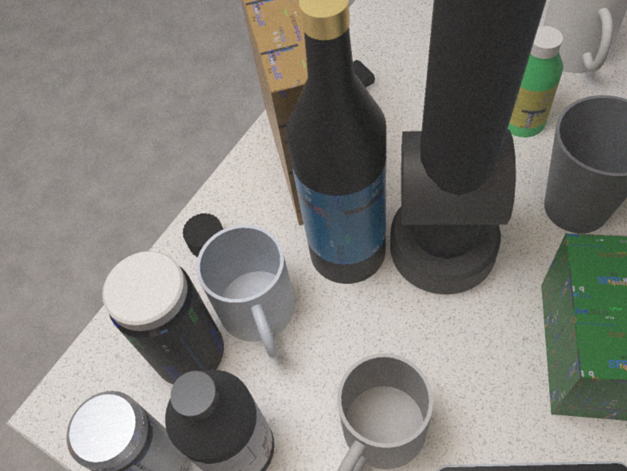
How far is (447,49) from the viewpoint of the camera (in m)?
0.365

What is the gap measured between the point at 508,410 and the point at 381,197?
211 mm

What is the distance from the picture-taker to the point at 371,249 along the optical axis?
58.0 centimetres

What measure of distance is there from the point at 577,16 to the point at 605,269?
1.025 ft

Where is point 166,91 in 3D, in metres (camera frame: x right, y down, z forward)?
(-0.405, -0.398, 1.766)

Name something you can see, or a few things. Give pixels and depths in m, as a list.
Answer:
- can (121, 438): 0.428 m
- cup (597, 147): 0.612 m
- bottle (538, 84): 0.626 m

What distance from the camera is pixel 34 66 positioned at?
1.868 m

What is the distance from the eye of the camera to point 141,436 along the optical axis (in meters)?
0.434

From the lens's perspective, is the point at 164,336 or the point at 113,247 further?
the point at 113,247

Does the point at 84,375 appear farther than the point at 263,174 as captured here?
No

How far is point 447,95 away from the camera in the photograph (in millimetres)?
397

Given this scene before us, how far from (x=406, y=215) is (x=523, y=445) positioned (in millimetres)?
215

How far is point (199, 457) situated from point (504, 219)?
293 millimetres

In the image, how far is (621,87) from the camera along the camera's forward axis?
71.6cm

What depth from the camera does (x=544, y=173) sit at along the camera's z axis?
667 millimetres

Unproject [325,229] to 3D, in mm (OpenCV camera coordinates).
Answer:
(10, -5, 542)

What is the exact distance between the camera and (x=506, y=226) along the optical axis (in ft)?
2.094

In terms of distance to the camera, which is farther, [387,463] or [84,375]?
[84,375]
